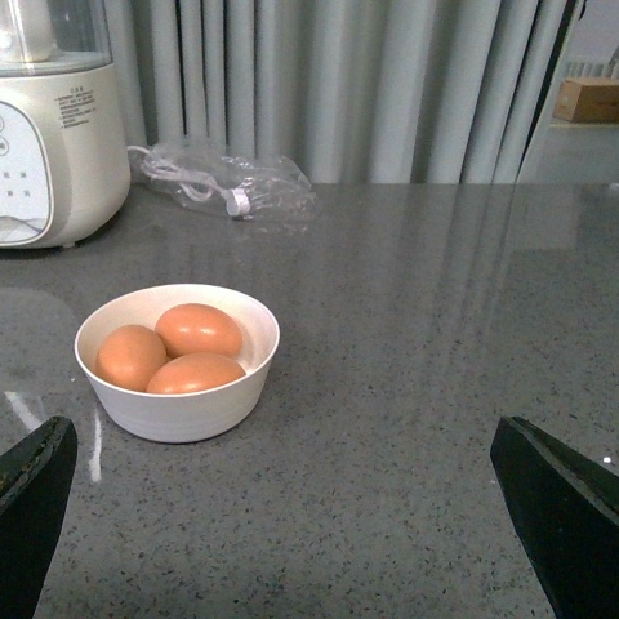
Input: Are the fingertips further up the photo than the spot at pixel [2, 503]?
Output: yes
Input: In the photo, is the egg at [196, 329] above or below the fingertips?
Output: above
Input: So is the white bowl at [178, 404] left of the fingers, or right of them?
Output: left
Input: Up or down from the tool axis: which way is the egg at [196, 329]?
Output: down
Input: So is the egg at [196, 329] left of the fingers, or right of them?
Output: left
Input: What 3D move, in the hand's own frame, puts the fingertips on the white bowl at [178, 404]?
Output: left: 1.4in, down: 3.8in, forward: 4.8in
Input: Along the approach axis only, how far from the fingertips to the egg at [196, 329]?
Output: 7.7in
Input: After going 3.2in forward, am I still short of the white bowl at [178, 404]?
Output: yes
